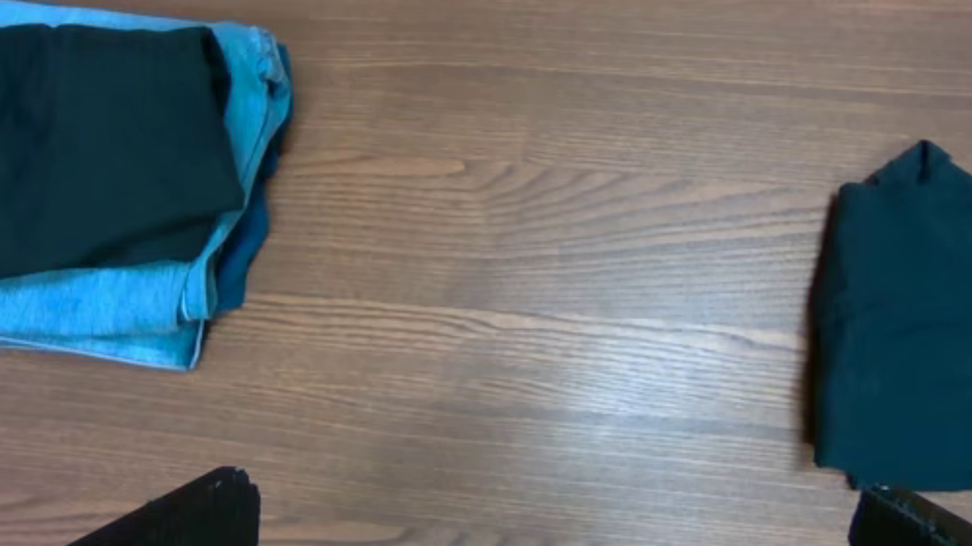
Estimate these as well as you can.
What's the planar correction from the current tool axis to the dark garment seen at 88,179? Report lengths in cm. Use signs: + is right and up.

[-30, -4]

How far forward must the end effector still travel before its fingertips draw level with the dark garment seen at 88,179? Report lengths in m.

0.31

